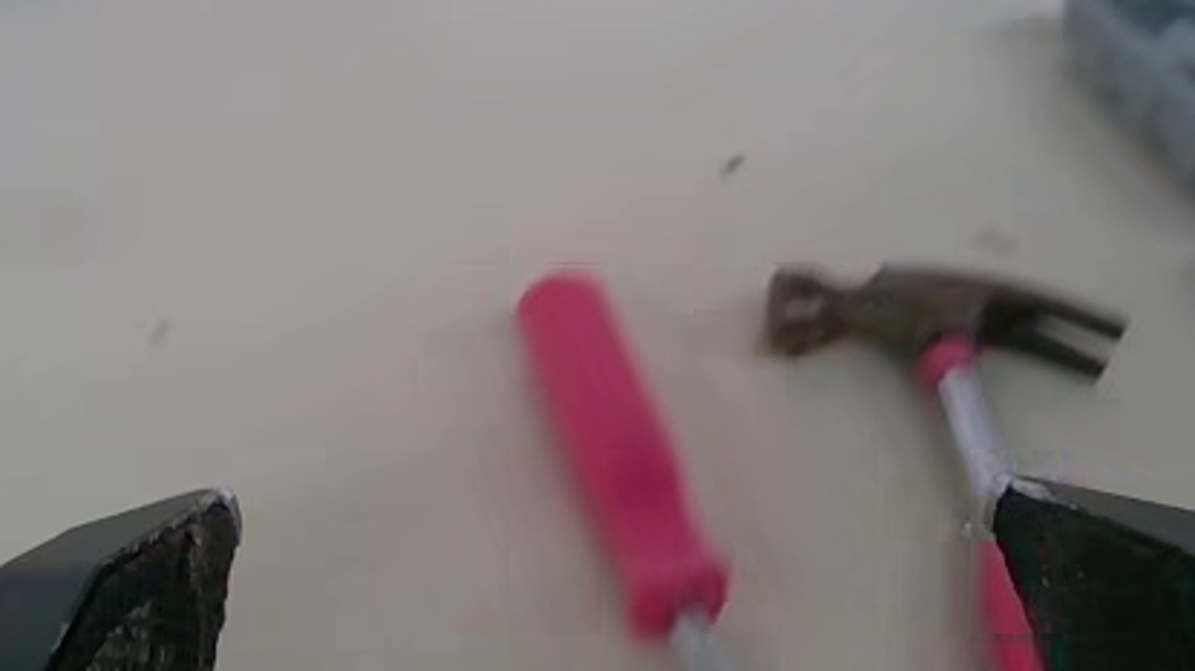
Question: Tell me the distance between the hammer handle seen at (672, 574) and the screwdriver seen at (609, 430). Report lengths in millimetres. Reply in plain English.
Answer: Between the hammer handle seen at (672, 574) and the screwdriver seen at (609, 430), the distance is 35 mm.

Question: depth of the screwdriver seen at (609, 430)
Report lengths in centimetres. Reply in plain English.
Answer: In this image, the depth of the screwdriver seen at (609, 430) is roughly 22.0 cm.

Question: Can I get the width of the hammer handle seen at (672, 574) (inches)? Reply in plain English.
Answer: Edge to edge, the hammer handle seen at (672, 574) spans 0.8 in.

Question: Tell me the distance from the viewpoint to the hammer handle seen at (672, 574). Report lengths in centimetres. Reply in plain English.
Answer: Along the camera's viewing axis, the hammer handle seen at (672, 574) is 19.7 cm out.

